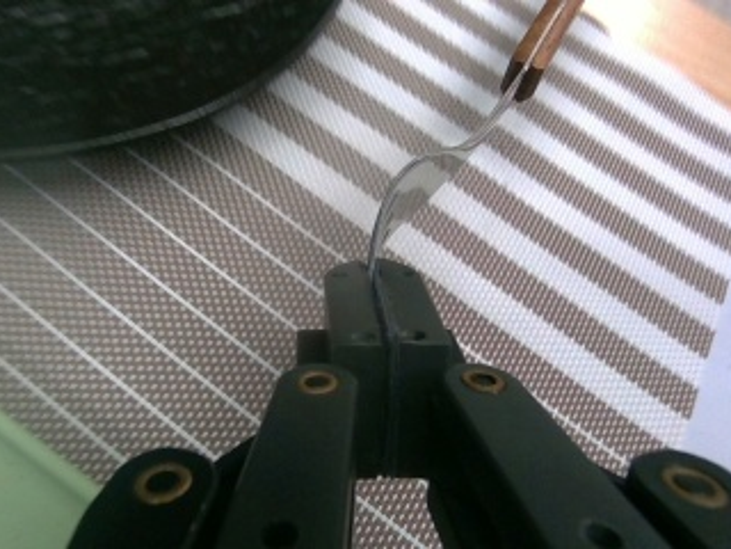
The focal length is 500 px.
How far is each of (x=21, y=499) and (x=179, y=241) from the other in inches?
2.72

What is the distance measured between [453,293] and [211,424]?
0.250ft

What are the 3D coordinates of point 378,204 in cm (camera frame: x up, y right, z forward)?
(2.1, 0.4, 15.3)

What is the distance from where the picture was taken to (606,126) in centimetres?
19.1

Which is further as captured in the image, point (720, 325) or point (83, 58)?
point (720, 325)

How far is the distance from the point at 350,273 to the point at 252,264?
37 millimetres

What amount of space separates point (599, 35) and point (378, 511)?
20.2 cm

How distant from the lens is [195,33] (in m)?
0.145

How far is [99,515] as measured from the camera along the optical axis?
0.162ft

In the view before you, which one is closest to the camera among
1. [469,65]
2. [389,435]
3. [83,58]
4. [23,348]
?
[389,435]

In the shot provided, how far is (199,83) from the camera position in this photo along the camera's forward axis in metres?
0.129

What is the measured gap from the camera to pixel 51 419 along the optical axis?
10.8 centimetres

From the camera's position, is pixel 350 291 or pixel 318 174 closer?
pixel 350 291

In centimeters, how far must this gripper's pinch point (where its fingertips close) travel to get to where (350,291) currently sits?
1.7

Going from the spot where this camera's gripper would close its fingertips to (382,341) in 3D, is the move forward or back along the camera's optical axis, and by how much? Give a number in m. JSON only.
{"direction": "back", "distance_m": 0.032}

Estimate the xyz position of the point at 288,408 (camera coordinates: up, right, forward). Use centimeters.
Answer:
(-1.8, -1.0, 6.6)

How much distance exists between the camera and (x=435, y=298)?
146mm

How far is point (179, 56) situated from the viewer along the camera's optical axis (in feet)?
0.452

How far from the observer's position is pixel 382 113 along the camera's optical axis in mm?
166

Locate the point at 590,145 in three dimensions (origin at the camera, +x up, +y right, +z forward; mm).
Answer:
(47, 81, 186)

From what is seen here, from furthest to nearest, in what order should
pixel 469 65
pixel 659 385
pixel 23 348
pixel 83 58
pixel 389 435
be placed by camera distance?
pixel 469 65 → pixel 659 385 → pixel 83 58 → pixel 23 348 → pixel 389 435

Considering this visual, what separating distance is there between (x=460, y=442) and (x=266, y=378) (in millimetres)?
68

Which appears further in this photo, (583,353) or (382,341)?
(583,353)

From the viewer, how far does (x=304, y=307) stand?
0.441 ft

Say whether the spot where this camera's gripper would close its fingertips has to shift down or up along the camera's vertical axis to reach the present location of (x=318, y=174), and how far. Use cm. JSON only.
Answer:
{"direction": "up", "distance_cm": 3.7}

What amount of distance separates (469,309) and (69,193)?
0.382 feet

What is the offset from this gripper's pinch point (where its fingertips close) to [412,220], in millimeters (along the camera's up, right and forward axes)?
(23, 15, 41)
